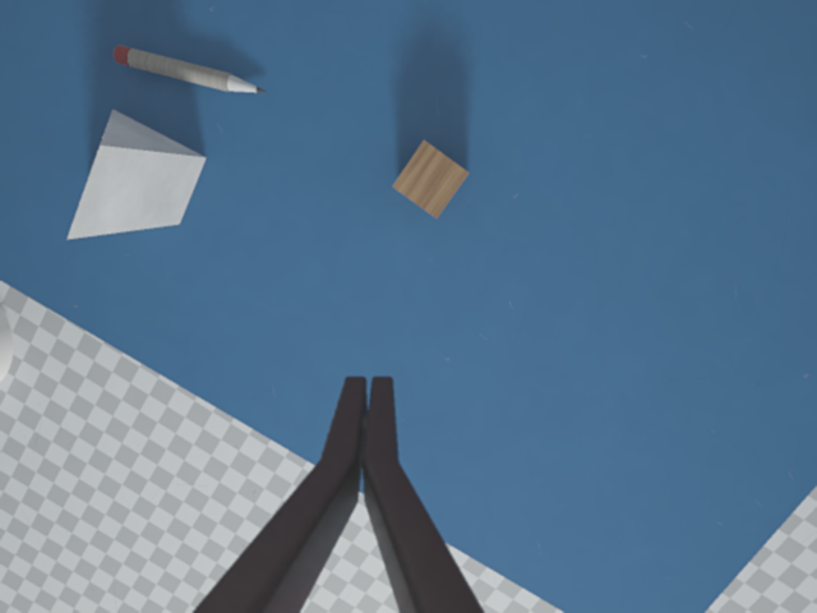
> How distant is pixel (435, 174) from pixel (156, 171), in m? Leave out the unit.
0.150
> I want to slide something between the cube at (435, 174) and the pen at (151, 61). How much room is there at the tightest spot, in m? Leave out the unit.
0.095
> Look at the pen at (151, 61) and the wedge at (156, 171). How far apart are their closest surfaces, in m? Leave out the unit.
0.027
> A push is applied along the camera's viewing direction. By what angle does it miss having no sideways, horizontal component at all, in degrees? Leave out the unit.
13
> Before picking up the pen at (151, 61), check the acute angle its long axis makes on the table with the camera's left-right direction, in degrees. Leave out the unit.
14
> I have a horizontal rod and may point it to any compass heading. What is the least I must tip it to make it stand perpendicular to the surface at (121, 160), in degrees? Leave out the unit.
0
